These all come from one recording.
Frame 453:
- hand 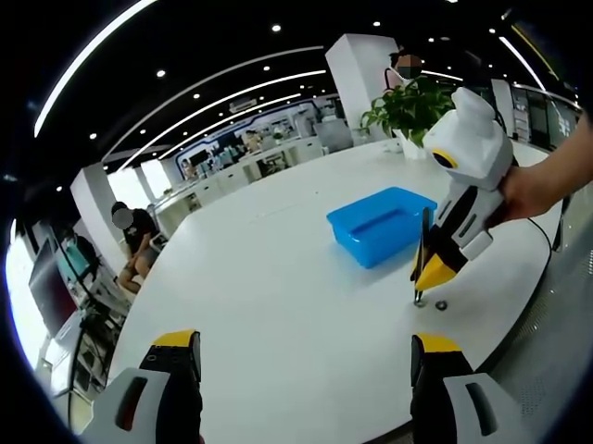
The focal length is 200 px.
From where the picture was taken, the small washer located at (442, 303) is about 19.3cm away.
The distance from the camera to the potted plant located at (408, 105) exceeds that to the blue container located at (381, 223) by 11.0cm.
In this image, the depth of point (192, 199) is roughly 321.4cm.
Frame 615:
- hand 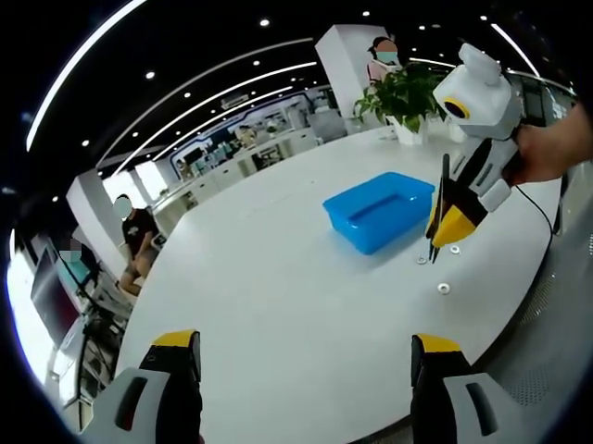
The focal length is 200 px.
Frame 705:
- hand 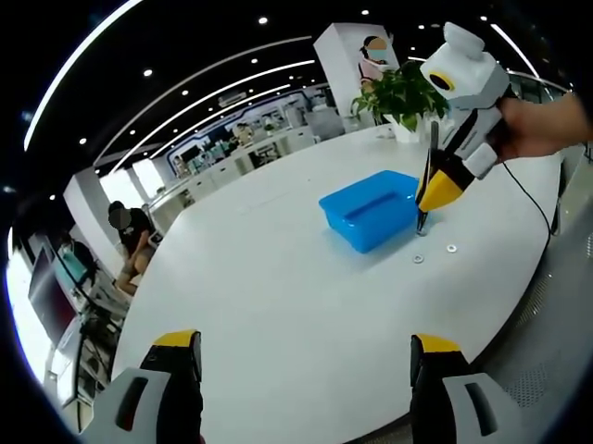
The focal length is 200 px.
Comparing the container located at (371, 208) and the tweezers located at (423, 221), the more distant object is the container.
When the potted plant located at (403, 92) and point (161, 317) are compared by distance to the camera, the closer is point (161, 317).
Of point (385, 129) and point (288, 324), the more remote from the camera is point (385, 129).
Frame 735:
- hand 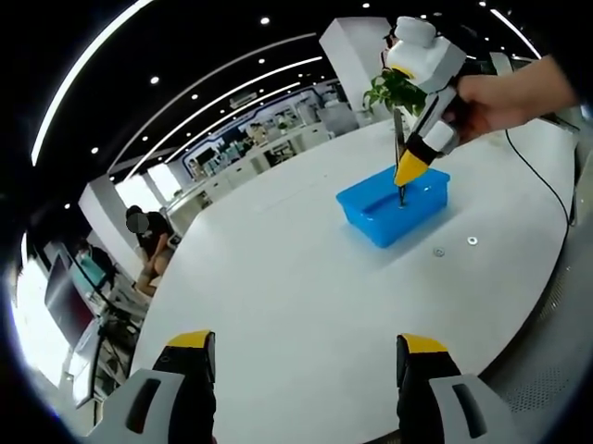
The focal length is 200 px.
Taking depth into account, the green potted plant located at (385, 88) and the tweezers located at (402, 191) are 59.5cm apart.
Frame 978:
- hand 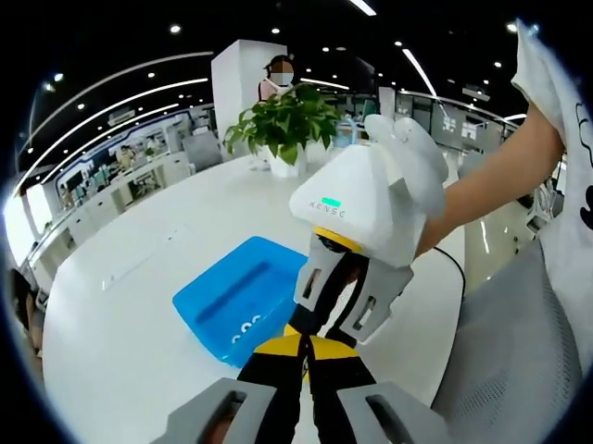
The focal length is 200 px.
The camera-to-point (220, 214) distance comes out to 48.7cm.
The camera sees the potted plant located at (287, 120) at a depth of 47.9cm.
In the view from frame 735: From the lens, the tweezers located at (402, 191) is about 21.9cm away.
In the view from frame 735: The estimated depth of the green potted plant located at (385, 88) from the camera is 50.9cm.
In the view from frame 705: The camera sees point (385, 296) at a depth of 21.7cm.
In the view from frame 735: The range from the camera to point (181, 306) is 37.4cm.
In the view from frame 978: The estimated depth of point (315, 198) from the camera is 9.1cm.
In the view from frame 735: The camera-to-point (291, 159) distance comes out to 100.2cm.
